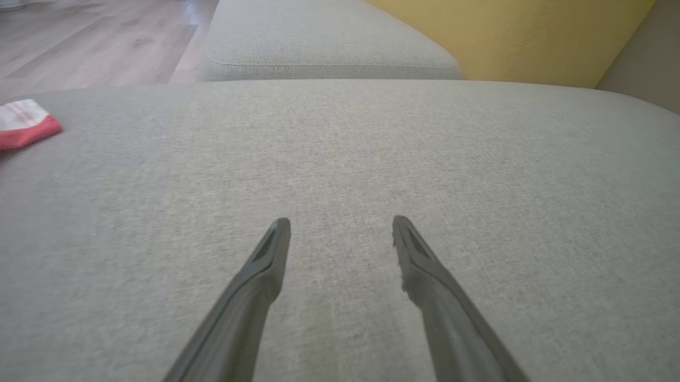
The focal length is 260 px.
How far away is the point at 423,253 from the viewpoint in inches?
3.30

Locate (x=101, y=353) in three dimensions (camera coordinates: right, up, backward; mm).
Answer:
(-92, -58, -95)

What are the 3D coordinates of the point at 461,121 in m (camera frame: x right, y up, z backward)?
(0.114, 0.076, -0.240)

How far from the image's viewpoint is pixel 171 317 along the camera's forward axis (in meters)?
0.106

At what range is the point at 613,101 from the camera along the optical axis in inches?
14.55

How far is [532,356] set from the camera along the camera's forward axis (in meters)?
0.109

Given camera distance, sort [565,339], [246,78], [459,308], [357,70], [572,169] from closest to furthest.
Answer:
[459,308] → [565,339] → [572,169] → [246,78] → [357,70]

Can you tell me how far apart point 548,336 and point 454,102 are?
0.234m

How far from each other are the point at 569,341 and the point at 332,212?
0.130 m

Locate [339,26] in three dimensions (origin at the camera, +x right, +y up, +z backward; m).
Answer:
(0.000, 0.372, -0.541)

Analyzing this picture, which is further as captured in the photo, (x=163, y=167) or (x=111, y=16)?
(x=111, y=16)

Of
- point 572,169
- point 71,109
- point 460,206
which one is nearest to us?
point 460,206

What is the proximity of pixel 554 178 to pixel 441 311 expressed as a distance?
7.44 inches

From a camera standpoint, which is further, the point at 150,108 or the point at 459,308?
the point at 150,108

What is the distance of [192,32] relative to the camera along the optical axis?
166.3 cm

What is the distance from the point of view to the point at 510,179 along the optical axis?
7.25 inches

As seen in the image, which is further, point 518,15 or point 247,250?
point 518,15

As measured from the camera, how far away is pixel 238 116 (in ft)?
0.721

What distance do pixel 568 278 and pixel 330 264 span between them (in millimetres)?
128

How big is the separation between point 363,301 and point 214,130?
0.560 ft

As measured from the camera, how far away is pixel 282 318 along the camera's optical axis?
0.110 m

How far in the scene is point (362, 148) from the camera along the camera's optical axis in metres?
0.195

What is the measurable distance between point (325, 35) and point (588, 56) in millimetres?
550
